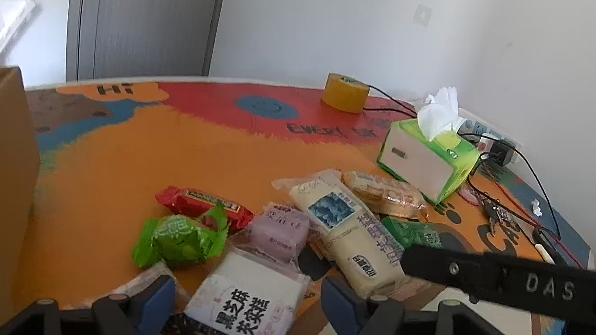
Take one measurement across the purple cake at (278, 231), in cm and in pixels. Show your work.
Actual size ≈ 3.8 cm
Edge pixels: (252, 219), (305, 243)
Size in pixels = √((305 - 252)² + (243 - 219)²) = 58 px
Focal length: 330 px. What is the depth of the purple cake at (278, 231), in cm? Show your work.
Distance from the camera = focal length × actual size / size in pixels = 330 × 3.8 / 58 = 21.6 cm
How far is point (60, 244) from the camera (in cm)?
19.4
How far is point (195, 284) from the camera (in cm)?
19.6
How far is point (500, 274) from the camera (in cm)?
10.1
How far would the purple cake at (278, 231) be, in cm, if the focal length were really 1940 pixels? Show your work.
Distance from the camera = focal length × actual size / size in pixels = 1940 × 3.8 / 58 = 127.1 cm
